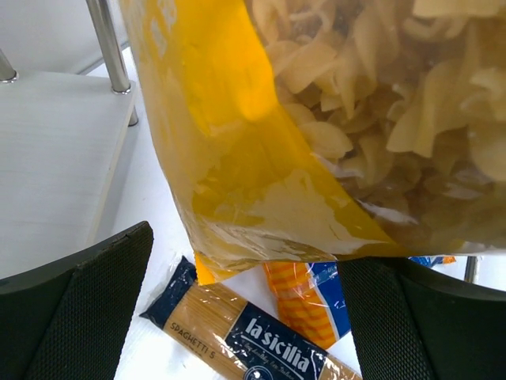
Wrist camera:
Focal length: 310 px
Q1. Plotting raw top-origin pixel (x, y) centers on a standard y-up chart, which point sits nearer the chart's top, the packet near column 243, row 342 or the silver leg near column 100, row 13?
A1. the packet

Q2. Seen from the camera, does reaching the silver leg near column 100, row 13 from its left put the hand between the packet near column 243, row 342 and the silver leg near column 100, row 13?
A2. no

Q3. For the shortest reach from an image edge to the silver leg near column 100, row 13, should the arm enter from the left or right edge?
A3. left

